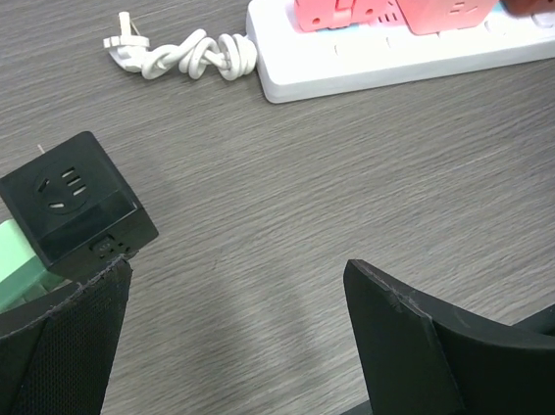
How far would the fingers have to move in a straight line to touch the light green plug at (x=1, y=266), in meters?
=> 0.159
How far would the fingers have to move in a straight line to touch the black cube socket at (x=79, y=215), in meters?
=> 0.103
